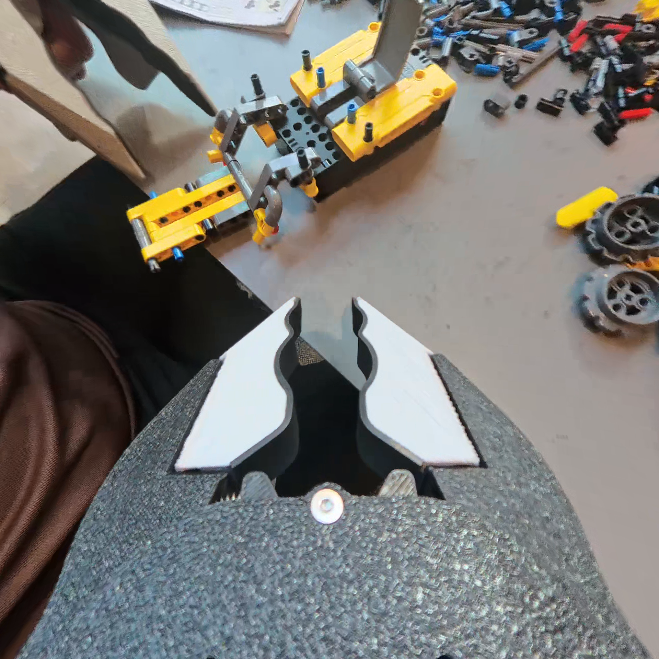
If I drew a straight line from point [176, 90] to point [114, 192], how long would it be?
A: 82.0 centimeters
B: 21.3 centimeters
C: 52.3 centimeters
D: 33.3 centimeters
B

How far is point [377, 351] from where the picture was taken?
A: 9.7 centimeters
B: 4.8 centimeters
A

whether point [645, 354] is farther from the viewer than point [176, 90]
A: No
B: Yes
A

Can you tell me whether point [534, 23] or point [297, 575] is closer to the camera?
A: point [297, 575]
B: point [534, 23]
A

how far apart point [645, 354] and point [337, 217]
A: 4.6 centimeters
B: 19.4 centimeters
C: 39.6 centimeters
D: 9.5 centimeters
B

